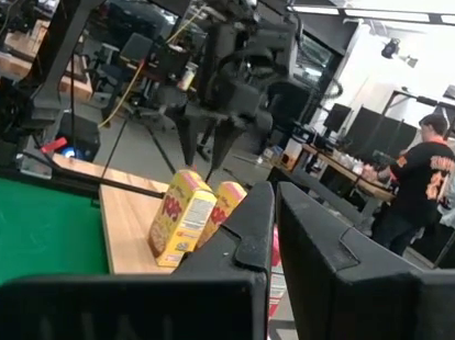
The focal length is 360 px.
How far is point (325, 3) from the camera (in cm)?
486.8
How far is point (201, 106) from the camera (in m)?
0.501
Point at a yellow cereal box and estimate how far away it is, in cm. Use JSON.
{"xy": [189, 199], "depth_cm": 49.1}
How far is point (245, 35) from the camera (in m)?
0.508
